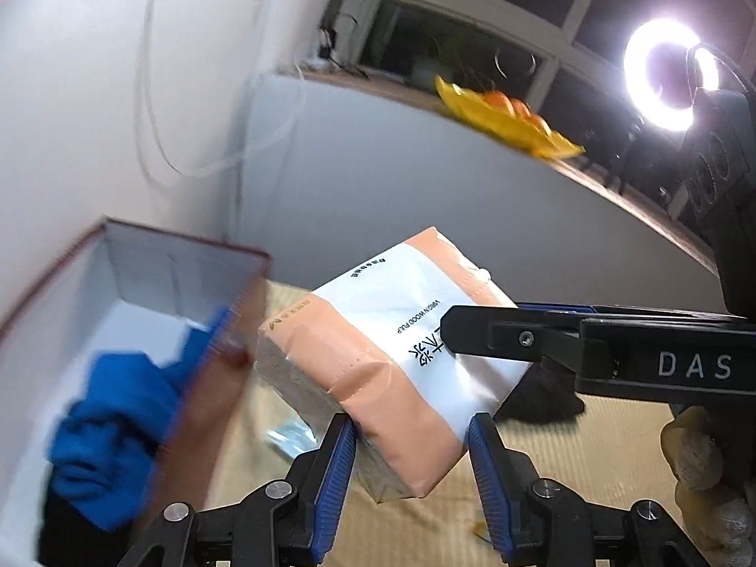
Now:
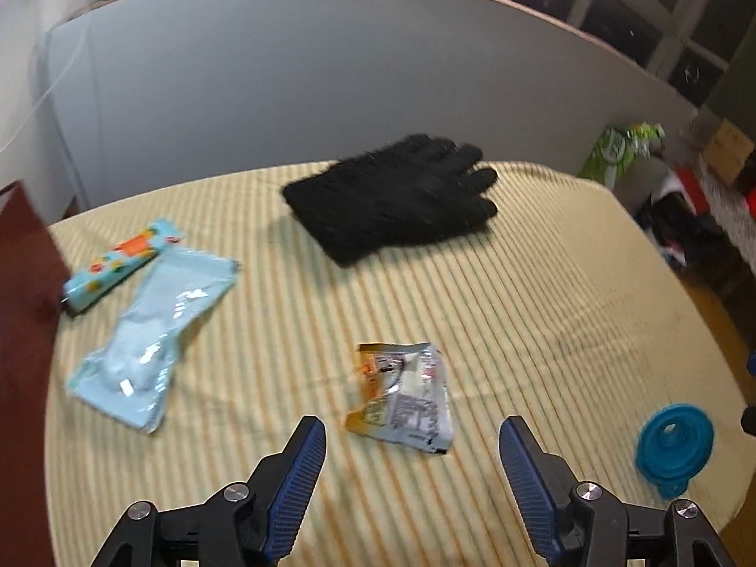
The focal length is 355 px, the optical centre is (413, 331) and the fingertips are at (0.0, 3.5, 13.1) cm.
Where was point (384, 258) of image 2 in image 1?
[509, 427]
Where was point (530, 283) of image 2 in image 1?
[592, 465]
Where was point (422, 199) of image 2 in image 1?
[541, 391]
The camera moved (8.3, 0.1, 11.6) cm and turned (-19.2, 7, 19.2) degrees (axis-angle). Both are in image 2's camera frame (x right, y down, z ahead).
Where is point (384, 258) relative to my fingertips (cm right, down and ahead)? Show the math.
In image 1: (509, 427)
Lens distortion: too large to triangulate
Depth by eye ~ 24.5 cm
Right of the camera = (x - centre x) * depth / focal length = (384 - 413) * 24.5 / 355 = -2.0 cm
Down from the camera = (y - centre y) * depth / focal length = (258 - 331) * 24.5 / 355 = -5.0 cm
Offset = (right, down, depth) - fingertips = (-2.0, -5.0, 24.5) - (0.0, 3.5, 13.1) = (-2.0, -8.5, 11.4) cm
Would the fingertips close on that exact spot? no
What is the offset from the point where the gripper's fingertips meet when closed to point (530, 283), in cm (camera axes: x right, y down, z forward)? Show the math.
In image 1: (592, 465)
Lens distortion: too large to triangulate
Depth by eye ~ 26.8 cm
Right of the camera ~ 9.2 cm
Down from the camera ~ -3.8 cm
Offset = (right, down, depth) - fingertips = (9.2, -3.8, 26.8) - (0.0, 3.5, 13.1) = (9.2, -7.3, 13.7) cm
Would the fingertips close on that exact spot? no
